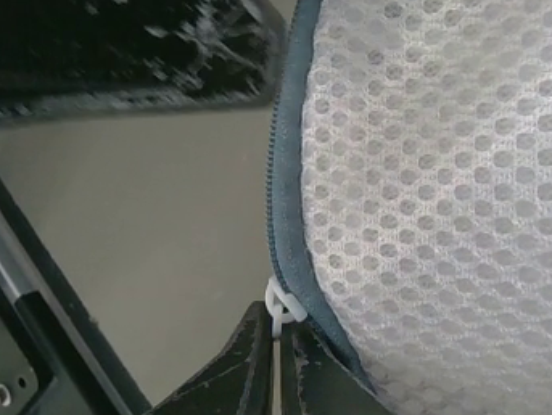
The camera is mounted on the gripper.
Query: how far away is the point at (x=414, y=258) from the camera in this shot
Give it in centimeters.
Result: approximately 11.1 centimeters
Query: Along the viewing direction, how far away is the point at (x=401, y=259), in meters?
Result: approximately 0.112 meters
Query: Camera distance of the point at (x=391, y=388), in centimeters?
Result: approximately 11.5 centimeters
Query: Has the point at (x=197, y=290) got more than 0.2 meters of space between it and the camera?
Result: yes
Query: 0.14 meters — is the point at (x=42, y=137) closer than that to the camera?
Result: no
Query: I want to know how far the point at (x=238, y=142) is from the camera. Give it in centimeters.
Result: approximately 25.8 centimeters
